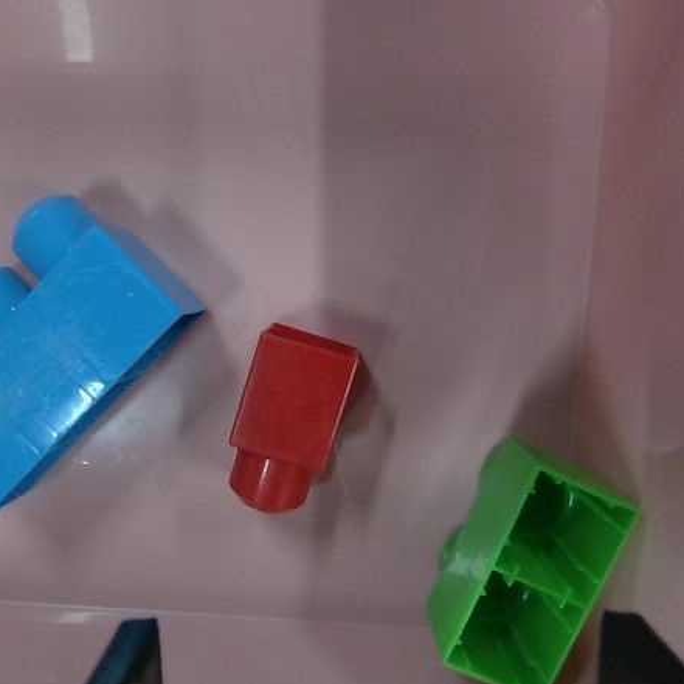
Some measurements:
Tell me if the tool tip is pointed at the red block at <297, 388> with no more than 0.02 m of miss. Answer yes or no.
No
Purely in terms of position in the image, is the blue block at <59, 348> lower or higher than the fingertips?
The blue block at <59, 348> is higher in the image.
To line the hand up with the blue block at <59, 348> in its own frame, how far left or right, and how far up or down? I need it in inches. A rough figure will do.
It's 4 in to the left and 2 in up.
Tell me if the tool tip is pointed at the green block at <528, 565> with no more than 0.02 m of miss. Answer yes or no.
No
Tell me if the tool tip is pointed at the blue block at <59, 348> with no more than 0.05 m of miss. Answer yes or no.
No
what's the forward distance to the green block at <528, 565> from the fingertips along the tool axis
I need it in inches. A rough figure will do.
Close to 2 in.
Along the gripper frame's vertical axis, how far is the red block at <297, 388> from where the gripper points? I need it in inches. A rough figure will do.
In the gripper frame, the vertical correction needed to align with the red block at <297, 388> is 2 in up.
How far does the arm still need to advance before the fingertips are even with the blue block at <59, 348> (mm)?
67 mm or so.
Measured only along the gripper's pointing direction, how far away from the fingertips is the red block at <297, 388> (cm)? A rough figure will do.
That'd be 6 cm.
